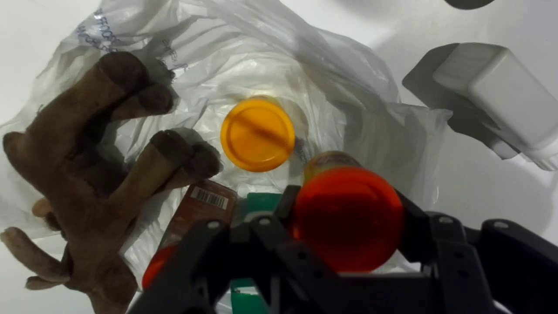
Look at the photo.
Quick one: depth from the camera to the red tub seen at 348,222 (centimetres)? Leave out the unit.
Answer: 14.2
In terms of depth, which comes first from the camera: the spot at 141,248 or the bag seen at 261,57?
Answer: bag seen at 261,57
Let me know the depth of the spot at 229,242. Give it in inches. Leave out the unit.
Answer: 4.6
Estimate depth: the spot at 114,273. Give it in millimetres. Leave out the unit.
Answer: 284
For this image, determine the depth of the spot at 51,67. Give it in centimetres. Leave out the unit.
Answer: 20.6
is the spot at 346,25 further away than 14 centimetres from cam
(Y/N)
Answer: Y
